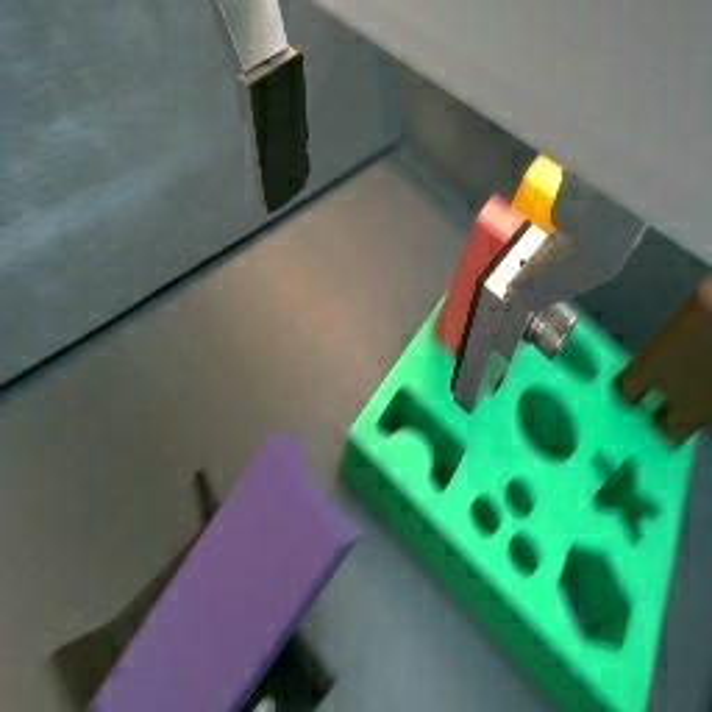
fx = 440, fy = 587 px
- pixel (337, 326) z-depth: 42.5 centimetres
- pixel (568, 429) distance from pixel (159, 471): 33.4 centimetres
- measured depth of pixel (438, 332): 37.0 centimetres
- pixel (76, 440) observed depth: 33.0 centimetres
- pixel (182, 260) camera depth: 41.0 centimetres
